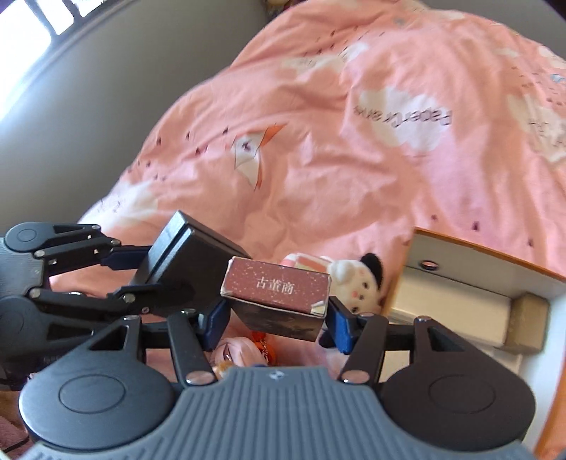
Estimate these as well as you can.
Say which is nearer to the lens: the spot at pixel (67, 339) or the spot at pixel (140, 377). the spot at pixel (140, 377)
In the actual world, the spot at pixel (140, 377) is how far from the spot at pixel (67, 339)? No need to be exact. 8 centimeters
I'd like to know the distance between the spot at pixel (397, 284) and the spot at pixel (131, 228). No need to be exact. 34 centimeters
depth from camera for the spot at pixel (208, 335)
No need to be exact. 9 centimeters
